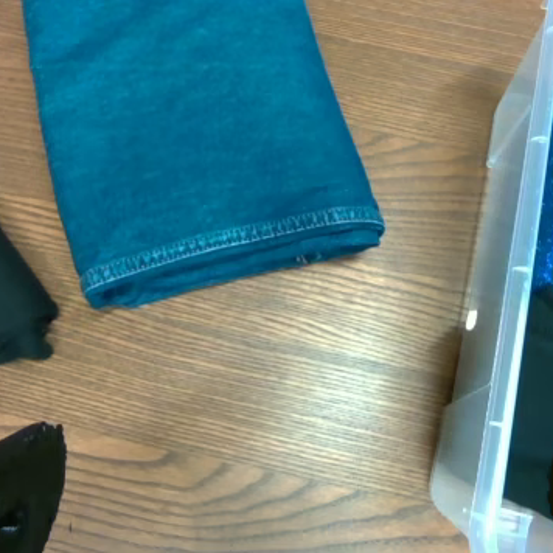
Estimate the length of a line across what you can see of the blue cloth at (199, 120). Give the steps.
Real size ≈ 21.3 cm
Endpoints: (48, 158), (332, 88)
Size in pixels = √((332 - 48)² + (158 - 88)²) = 292 px
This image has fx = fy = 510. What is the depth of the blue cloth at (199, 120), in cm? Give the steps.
Distance = focal length × real size / size in pixels = 510 × 21.3 / 292 = 37.2 cm
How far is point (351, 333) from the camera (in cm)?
38.2
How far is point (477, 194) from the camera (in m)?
0.422
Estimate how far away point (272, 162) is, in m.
0.351
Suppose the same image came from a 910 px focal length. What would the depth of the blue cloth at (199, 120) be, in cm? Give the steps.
Distance = focal length × real size / size in pixels = 910 × 21.3 / 292 = 66.4 cm
